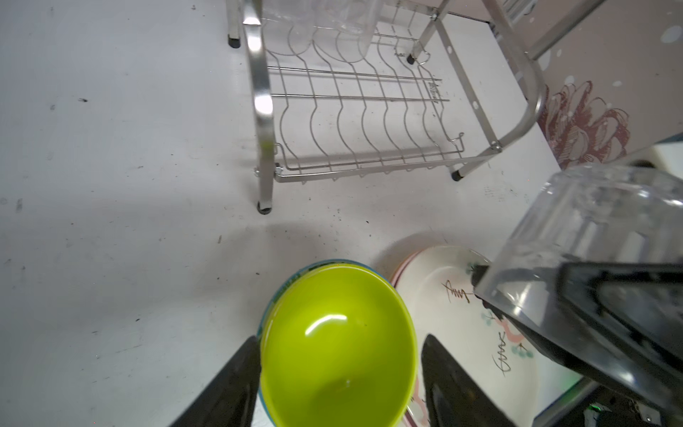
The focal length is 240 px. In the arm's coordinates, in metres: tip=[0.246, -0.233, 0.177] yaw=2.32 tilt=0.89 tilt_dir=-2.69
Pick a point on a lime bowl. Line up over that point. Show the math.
Lime bowl: pixel (336, 347)
Where the gripper would land: (292, 329)
Offset right in the picture ~ 0.042 m
Offset up in the picture ~ -0.015 m
Picture right, in the arm's axes = (cos(yaw), sin(yaw)) = (cos(2.32), sin(2.32)) = (-0.681, 0.732)
Picture up, in the arm's axes = (-sin(yaw), cos(yaw)) = (-0.732, -0.681)
Move = offset right * picture right + offset up * picture up = 0.042 * (-0.681, 0.732) + (-0.015) * (-0.732, -0.681) = (-0.018, 0.041) m
New position = tip + move = (0.246, -0.233) + (-0.018, 0.041) = (0.228, -0.192) m
Distance to move = sqrt((-0.018)**2 + 0.041**2) = 0.045 m
Lined up before moving (within 0.02 m)? 0.045 >= 0.02, so no
